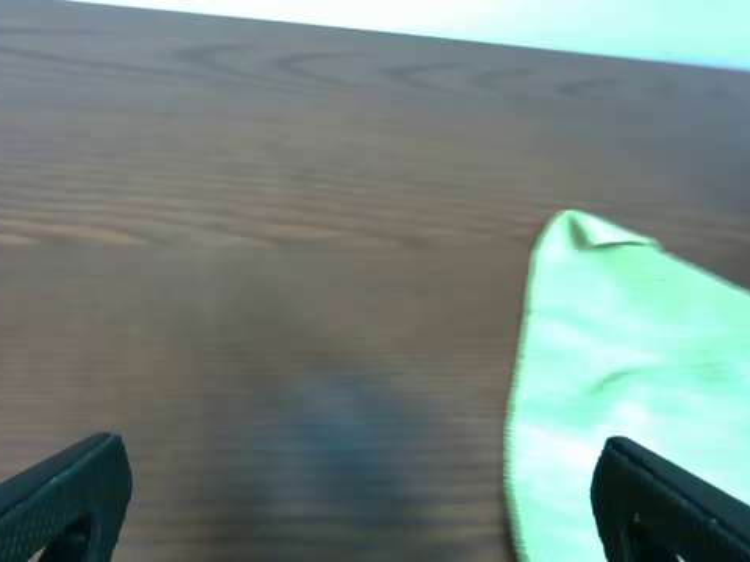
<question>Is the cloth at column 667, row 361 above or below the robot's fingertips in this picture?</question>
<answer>The cloth at column 667, row 361 appears above the robot's fingertips in the picture.</answer>
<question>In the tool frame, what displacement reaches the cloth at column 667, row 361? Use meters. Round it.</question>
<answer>It's 0.19 m right, 0.11 m down and 0.19 m forward.</answer>
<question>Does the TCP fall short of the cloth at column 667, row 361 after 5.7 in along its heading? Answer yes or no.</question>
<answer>Yes.</answer>
